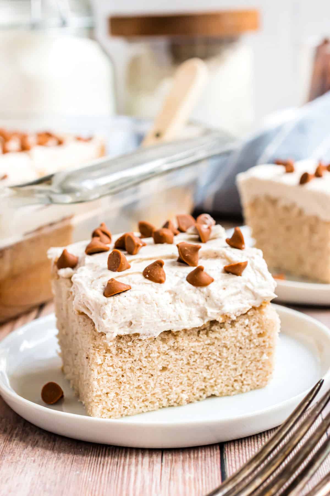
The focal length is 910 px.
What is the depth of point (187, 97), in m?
0.545
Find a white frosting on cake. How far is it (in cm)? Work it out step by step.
Position in the image: (169, 294)
Opposite edges: (72, 290), (274, 282)
Apparent span = √((274 - 72)² + (290 - 282)²) = 202 px
Real span ≈ 7.5 cm
Distance from the camera = focal length × real span / apparent span = 910 × 7.5 / 202 = 33.8 cm
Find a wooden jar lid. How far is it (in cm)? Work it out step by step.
Position in the image: (187, 24)
Opposite edges: (109, 26), (258, 21)
Apparent span = √((258 - 109)² + (26 - 21)²) = 149 px
Real span ≈ 10.1 cm
Distance from the camera = focal length × real span / apparent span = 910 × 10.1 / 149 = 61.7 cm
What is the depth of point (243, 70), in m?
0.637
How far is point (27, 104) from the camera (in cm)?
58.4
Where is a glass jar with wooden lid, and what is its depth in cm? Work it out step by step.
Position in the image: (177, 47)
Opposite edges: (112, 51), (252, 74)
Apparent span = √((252 - 112)² + (74 - 51)²) = 142 px
Real span ≈ 9.9 cm
Distance from the camera = focal length × real span / apparent span = 910 × 9.9 / 142 = 63.4 cm
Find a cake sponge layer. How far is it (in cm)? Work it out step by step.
Position in the image: (164, 359)
Opposite edges: (63, 363), (272, 357)
Apparent span = √((272 - 63)² + (363 - 357)²) = 209 px
Real span ≈ 8.0 cm
Distance from the camera = focal length × real span / apparent span = 910 × 8.0 / 209 = 34.8 cm
